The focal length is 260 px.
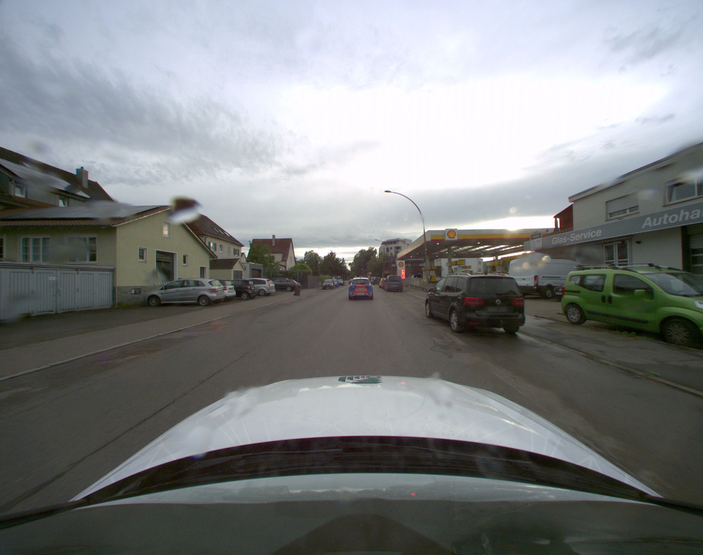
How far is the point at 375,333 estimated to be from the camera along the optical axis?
23.5ft

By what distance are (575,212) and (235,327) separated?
24535 millimetres

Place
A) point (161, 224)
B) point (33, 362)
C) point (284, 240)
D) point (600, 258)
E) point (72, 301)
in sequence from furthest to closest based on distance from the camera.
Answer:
point (284, 240) > point (600, 258) > point (161, 224) > point (72, 301) > point (33, 362)

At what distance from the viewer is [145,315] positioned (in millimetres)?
11592

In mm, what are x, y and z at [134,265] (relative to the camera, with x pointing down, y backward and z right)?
(-582, -15434, -13004)

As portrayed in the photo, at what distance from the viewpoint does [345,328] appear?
7.92 metres

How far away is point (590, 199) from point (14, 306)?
104ft

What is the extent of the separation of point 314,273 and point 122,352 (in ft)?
141

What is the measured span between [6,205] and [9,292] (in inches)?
566

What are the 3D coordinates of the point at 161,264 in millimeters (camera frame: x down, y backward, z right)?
(-988, -22548, -16714)

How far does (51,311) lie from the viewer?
1139 cm

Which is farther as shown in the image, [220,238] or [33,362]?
[220,238]

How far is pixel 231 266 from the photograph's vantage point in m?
27.6

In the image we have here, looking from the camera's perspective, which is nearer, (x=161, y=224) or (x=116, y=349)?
(x=116, y=349)

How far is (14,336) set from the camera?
7.80 metres

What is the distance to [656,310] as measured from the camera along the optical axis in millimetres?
5926

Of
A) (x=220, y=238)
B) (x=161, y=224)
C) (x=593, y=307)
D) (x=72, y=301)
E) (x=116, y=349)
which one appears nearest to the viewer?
(x=116, y=349)

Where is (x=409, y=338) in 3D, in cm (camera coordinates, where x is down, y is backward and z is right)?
(158, -666, 134)

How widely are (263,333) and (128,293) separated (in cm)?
1252

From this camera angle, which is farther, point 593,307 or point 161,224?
point 161,224

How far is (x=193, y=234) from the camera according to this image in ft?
67.7

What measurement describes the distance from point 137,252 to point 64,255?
124 inches

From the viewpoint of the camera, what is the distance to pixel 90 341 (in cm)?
705
